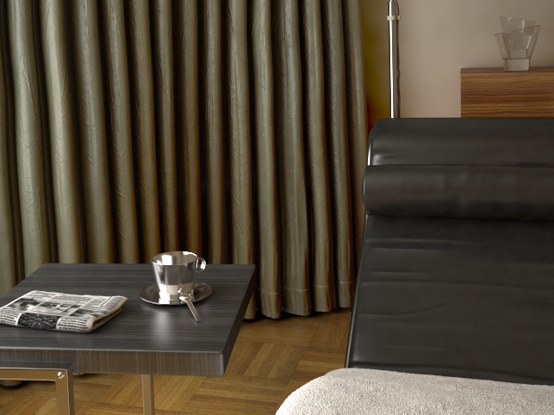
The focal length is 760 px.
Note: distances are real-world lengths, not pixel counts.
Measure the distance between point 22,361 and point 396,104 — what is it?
4.68ft

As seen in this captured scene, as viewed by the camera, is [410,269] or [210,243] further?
[210,243]

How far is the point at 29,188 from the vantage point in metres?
2.27

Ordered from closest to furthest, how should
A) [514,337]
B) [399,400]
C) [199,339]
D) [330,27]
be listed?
1. [399,400]
2. [199,339]
3. [514,337]
4. [330,27]

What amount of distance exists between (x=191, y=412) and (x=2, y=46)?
1.21 metres

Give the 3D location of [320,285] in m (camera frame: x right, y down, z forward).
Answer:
(0.16, 0.28, 2.89)

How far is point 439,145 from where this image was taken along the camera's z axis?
206cm

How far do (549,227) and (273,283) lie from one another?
1153mm

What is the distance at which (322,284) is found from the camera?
9.49ft

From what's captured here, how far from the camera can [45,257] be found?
2327mm

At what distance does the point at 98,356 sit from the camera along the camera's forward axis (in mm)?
1351

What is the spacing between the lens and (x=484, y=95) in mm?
2562

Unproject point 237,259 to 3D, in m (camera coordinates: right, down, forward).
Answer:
(-0.15, 0.19, 2.82)

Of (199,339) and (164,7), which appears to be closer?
(199,339)

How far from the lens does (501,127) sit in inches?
81.2

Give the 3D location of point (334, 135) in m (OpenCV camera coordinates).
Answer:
(0.21, -0.27, 2.83)

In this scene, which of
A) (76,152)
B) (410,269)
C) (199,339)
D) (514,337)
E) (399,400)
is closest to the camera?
(399,400)

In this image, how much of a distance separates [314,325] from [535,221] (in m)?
1.10

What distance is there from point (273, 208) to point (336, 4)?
782 mm

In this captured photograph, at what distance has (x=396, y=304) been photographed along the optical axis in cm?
183

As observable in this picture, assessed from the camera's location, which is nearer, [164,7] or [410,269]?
[410,269]

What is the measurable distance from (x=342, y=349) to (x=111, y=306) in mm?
1286

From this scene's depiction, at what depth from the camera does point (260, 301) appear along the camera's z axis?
290cm
